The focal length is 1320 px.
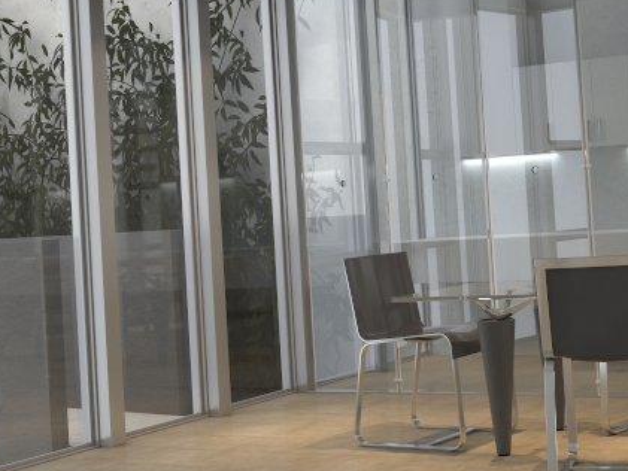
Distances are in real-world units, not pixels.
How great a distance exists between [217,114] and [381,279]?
189 centimetres

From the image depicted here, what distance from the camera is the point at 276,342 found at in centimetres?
857

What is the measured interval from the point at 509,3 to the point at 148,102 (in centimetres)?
218

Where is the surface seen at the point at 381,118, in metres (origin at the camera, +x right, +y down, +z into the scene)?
(0.42, -0.73, 8.22)

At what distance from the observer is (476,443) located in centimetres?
641

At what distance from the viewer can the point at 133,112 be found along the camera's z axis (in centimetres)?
751

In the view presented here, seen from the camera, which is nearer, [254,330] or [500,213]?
[500,213]

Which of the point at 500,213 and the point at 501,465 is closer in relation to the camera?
the point at 501,465

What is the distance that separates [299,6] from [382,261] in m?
2.41

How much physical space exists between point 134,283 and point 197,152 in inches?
35.6

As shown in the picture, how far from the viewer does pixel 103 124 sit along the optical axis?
23.4 ft

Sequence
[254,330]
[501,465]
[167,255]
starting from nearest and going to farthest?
[501,465]
[167,255]
[254,330]

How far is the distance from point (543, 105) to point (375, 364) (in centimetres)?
197

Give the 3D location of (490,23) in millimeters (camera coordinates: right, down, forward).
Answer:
(1053, -1273, 7819)

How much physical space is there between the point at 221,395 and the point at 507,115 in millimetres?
2355

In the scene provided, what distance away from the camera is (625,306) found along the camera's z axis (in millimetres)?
5168

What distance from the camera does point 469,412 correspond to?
7.35 m

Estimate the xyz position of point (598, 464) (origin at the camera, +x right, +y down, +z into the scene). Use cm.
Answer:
(123, 99, 570)

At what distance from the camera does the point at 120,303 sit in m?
7.37

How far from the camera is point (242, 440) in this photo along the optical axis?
7.02 m

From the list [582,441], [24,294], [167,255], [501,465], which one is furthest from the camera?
[167,255]

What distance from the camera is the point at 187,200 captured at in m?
7.87

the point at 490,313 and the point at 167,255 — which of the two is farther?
the point at 167,255
